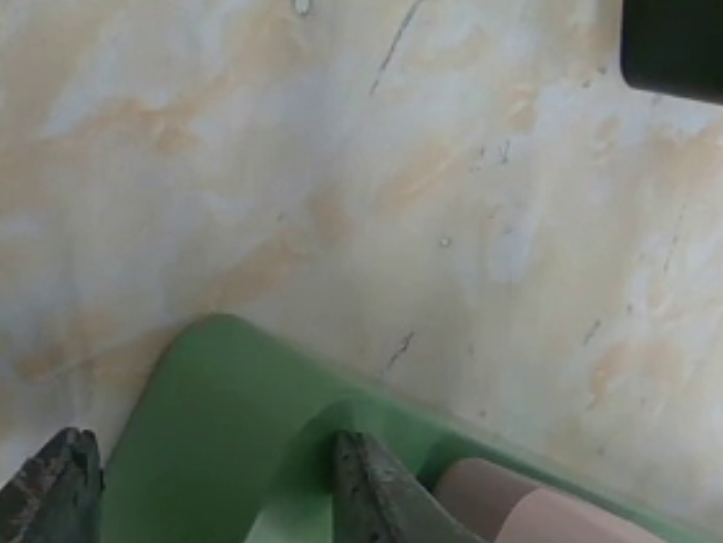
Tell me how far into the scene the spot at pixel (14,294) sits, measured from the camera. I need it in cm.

13.8cm

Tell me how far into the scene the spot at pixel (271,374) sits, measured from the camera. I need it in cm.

15.2cm

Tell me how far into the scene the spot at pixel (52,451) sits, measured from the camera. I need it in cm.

13.2cm

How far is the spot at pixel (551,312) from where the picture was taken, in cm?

22.9cm

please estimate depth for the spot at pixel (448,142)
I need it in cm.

18.9cm

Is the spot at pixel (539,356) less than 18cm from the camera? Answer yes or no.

No

